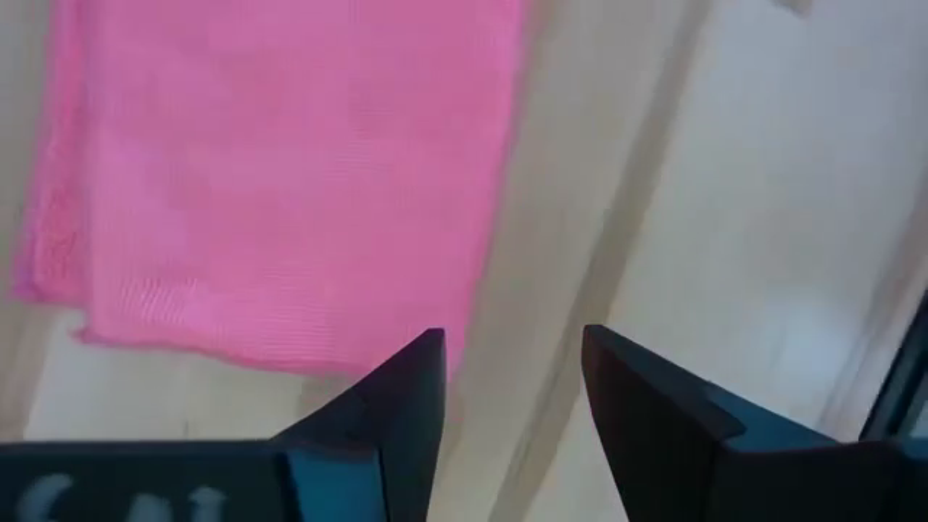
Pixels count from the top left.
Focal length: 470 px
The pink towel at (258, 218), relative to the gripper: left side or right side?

From what I can see, left.

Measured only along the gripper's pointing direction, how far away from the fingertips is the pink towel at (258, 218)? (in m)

I'd say 0.067 metres.

